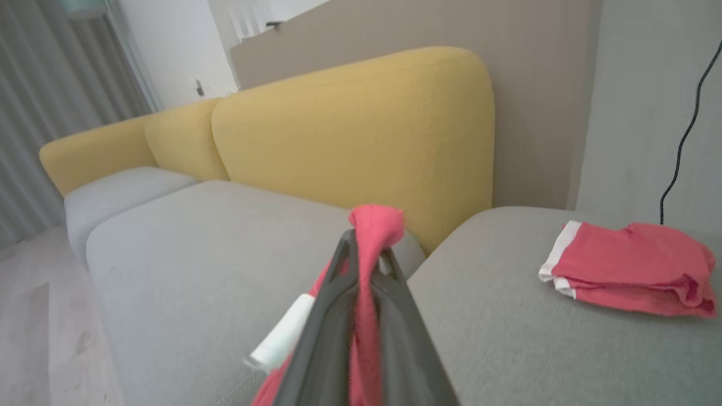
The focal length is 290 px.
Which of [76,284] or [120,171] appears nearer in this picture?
[76,284]

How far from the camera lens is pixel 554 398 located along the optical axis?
0.234 meters

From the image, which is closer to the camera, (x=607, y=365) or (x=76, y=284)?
(x=607, y=365)

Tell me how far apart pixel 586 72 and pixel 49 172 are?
284.3 cm

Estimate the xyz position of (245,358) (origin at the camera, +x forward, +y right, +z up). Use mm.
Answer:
(386, -161, -217)

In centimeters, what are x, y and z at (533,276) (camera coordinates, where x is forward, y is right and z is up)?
(37.6, 23.3, -9.9)

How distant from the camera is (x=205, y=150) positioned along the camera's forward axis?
4.488 feet

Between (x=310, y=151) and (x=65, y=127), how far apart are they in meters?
2.860

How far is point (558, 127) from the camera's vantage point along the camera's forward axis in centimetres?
67.9

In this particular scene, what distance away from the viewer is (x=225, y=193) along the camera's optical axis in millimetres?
1028

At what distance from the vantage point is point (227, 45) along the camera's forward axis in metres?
1.475

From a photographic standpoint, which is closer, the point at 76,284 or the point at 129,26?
the point at 76,284

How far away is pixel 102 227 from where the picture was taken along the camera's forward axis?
3.242 ft

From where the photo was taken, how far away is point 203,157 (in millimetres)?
1407

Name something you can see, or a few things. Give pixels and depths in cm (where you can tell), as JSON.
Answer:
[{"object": "white label", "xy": [280, 337]}, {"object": "black cable", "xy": [683, 138]}, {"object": "yellow backrest", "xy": [350, 133], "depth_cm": 70.4}]

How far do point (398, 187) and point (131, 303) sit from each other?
1.967 ft

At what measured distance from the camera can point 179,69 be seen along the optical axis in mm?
1933

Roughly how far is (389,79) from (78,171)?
234.2 centimetres
